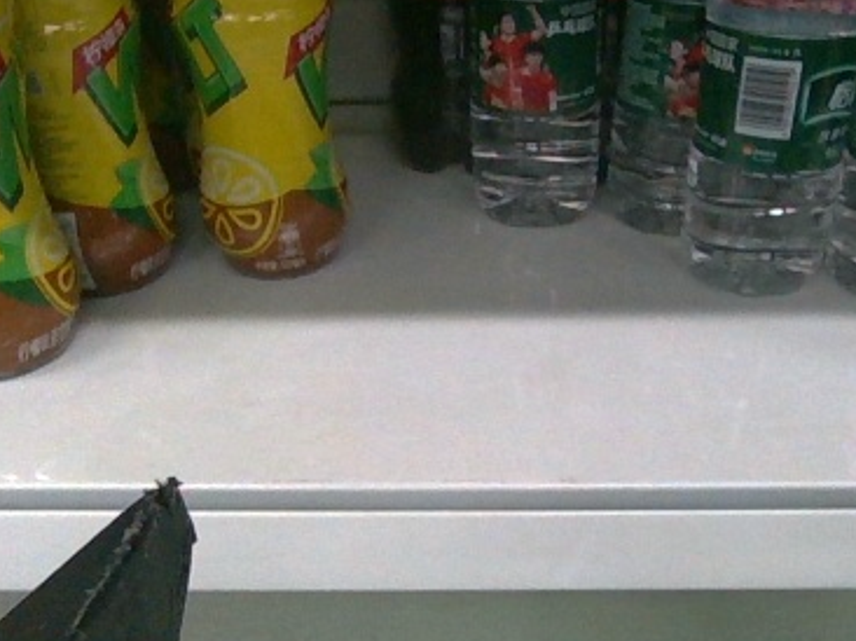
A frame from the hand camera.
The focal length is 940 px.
The true width of the green label at (775, 94) is 5.8 cm.
The distance between the lens and the green label at (775, 94) is 36.9 cm.
